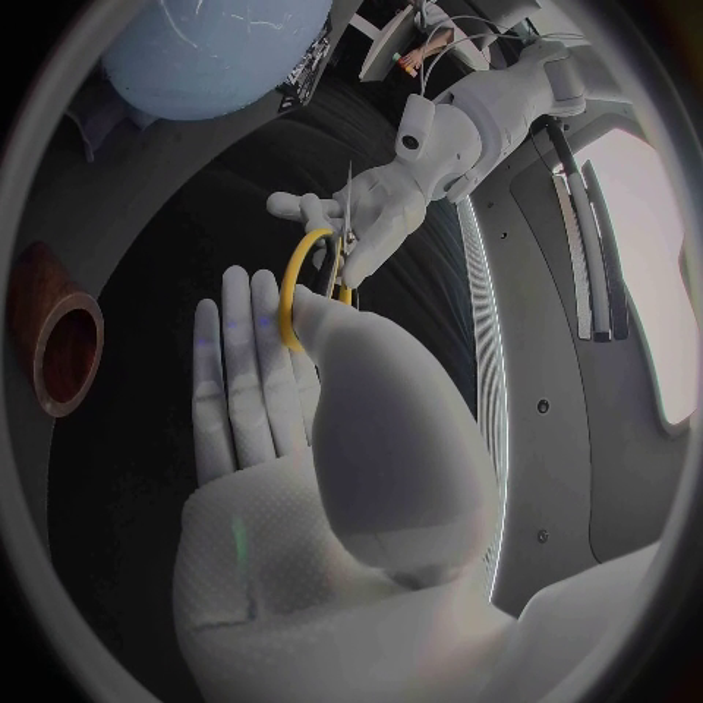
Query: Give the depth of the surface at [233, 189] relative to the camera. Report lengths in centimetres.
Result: 61.1 centimeters, roughly.
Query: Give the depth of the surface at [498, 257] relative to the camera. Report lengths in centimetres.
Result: 151.1 centimeters, roughly.
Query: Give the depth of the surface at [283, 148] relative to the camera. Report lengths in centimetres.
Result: 80.3 centimeters, roughly.
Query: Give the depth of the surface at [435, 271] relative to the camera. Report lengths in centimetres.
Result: 131.5 centimeters, roughly.
